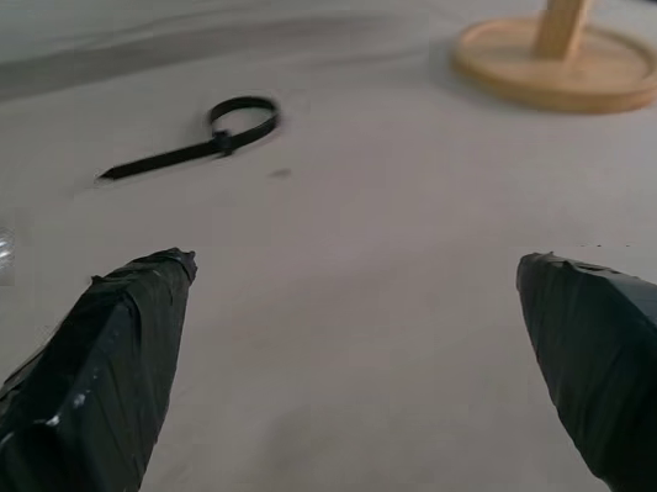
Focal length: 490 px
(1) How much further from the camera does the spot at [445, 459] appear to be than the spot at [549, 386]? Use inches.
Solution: 1.3 inches.
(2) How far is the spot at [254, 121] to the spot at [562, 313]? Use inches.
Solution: 8.1 inches.
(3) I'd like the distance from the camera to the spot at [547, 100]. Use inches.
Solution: 10.7 inches.
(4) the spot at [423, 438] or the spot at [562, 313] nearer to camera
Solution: The spot at [562, 313].
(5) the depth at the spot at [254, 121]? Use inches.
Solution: 10.2 inches.
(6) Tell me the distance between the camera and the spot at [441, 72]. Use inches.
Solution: 12.2 inches.
